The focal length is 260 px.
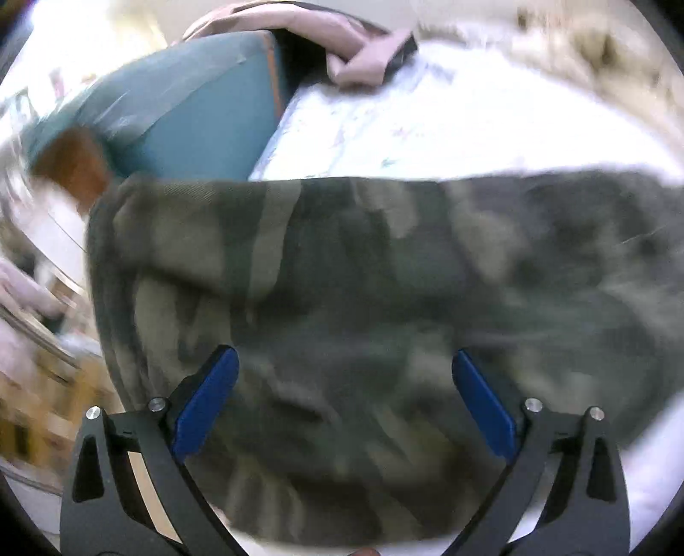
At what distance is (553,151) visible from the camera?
0.744ft

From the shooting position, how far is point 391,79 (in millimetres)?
459

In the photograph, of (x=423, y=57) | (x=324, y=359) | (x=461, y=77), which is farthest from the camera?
(x=423, y=57)

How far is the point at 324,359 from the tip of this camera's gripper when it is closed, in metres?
0.015

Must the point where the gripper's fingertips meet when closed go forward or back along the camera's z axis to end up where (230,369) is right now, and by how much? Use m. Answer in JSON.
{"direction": "back", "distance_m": 0.029}

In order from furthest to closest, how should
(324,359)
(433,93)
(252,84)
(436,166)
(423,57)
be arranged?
(423,57)
(433,93)
(252,84)
(436,166)
(324,359)

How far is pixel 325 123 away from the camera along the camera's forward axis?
0.323 metres

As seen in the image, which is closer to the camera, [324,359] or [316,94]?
[324,359]

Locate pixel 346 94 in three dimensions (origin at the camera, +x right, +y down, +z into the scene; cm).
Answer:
(0.8, -34.2, 41.6)

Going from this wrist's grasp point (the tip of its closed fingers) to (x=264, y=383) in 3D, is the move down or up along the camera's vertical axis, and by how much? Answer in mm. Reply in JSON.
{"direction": "down", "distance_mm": 25}

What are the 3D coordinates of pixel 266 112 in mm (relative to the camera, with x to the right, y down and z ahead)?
(-118, -249, 337)

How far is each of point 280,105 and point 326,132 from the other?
20.7 cm

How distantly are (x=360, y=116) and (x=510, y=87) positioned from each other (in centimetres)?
38.5

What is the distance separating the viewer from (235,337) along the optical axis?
14.5 centimetres

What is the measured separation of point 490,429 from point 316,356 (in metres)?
0.095

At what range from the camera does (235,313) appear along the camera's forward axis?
0.490 ft

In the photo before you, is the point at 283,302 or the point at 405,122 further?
the point at 405,122

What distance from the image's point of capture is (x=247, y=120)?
27.2 cm

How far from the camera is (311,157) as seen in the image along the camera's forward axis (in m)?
0.262

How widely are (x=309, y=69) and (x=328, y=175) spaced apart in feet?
1.736

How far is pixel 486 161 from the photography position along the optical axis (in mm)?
228

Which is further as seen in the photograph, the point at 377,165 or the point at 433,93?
the point at 433,93

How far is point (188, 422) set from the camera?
2.45 inches

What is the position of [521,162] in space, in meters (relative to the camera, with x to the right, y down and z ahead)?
(0.195, -0.123, 0.220)

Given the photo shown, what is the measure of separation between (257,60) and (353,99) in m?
0.185

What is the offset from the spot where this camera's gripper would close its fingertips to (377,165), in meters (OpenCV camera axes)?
(0.034, -0.144, 0.115)

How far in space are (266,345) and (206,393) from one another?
0.065 meters
